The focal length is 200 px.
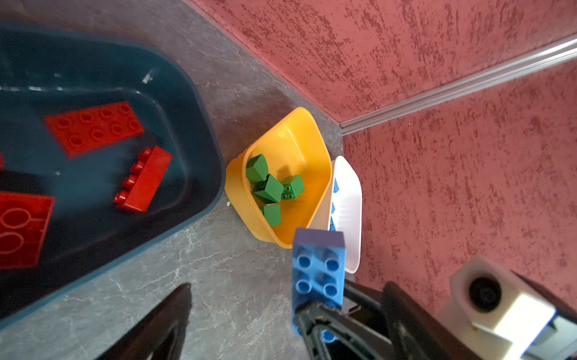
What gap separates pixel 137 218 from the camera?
0.215 metres

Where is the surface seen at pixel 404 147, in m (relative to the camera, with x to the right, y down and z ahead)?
(0.374, -0.093, 0.641)

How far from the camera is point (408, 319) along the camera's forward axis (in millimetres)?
74

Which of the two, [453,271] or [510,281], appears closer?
[510,281]

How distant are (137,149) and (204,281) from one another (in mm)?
171

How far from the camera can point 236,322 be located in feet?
0.953

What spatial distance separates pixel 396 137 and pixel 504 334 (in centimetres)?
63.9

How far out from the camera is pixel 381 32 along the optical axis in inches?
15.76

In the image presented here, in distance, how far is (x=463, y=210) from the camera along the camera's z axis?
0.530 metres

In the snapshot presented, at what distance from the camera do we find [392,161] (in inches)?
25.84

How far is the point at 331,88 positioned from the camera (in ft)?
1.856

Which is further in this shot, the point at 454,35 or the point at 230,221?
the point at 454,35

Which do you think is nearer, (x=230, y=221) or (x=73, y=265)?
(x=73, y=265)

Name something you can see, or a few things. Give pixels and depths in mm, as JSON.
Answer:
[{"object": "teal tub", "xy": [197, 103], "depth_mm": 224}, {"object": "yellow tub", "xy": [297, 140], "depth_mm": 459}]

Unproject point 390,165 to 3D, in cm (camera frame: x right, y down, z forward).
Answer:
(34.0, -4.1, 66.0)

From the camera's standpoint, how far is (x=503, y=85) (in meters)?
0.514

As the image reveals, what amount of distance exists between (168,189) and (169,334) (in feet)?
0.639

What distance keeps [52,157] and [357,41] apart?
0.493m
